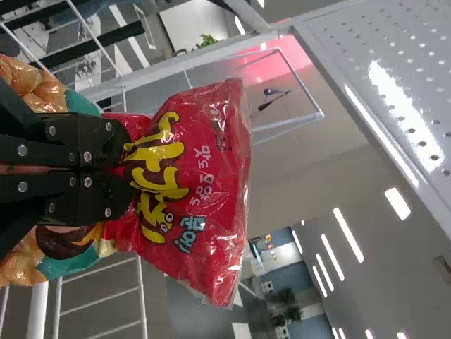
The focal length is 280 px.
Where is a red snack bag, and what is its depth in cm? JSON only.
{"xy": [187, 162], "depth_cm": 16.6}
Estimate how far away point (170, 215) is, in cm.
17.5
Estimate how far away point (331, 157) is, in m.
1.38
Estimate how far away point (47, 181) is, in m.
0.11
